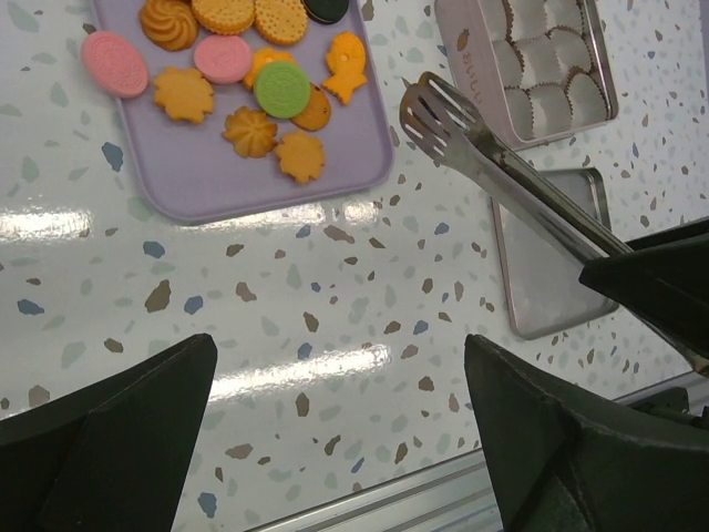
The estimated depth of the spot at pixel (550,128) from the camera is 0.47 metres.
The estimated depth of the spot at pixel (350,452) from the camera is 0.39 metres.
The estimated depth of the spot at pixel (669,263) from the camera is 0.22 metres.
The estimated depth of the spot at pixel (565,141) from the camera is 0.53 metres.
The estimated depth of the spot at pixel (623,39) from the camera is 0.59 metres.
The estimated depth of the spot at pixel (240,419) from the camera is 0.35 metres.
